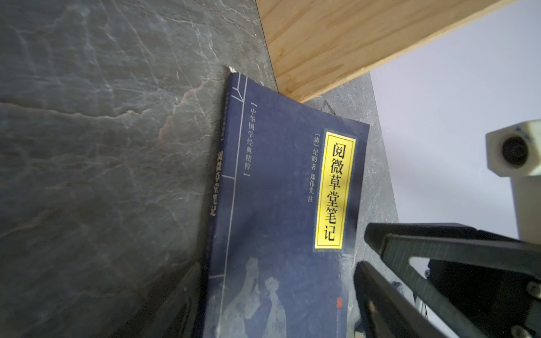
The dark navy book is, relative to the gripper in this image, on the right.
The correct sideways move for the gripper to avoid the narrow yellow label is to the left.
